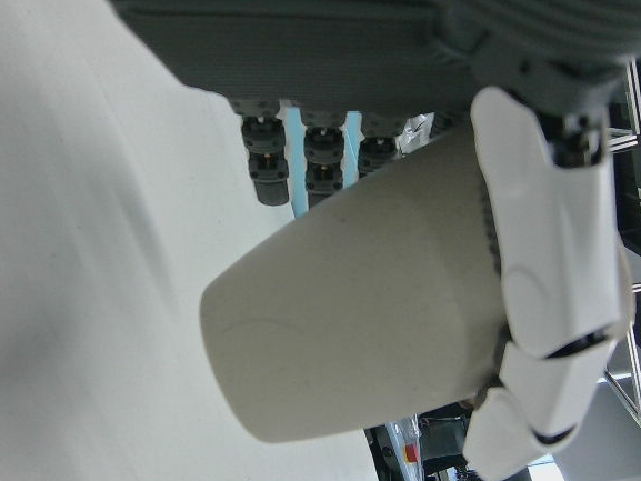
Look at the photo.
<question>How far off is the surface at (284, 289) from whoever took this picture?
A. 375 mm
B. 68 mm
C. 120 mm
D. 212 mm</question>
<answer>C</answer>
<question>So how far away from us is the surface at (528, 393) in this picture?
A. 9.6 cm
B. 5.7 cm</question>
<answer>A</answer>
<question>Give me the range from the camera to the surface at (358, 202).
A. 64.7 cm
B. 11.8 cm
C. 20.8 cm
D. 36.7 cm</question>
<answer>B</answer>
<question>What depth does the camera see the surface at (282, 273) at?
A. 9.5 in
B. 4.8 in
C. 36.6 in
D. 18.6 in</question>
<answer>B</answer>
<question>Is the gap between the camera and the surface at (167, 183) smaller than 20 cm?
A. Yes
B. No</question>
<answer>B</answer>
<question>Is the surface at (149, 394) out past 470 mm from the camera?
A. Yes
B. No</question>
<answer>B</answer>
